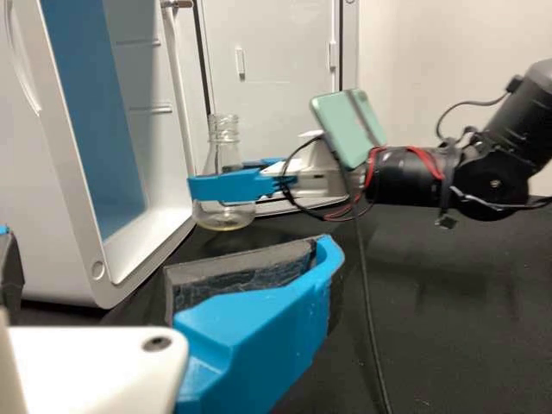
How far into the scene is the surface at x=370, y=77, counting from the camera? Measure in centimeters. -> Depth: 69.8 centimeters.
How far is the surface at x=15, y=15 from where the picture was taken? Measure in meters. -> It's 0.299 meters away.
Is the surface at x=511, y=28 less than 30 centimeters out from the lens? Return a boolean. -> false
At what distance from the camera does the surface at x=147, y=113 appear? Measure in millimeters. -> About 561 millimeters from the camera.
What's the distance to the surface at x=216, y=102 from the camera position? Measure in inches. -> Approximately 22.4 inches.
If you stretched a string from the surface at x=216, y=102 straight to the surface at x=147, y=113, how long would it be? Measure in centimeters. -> Close to 10.2 centimeters.
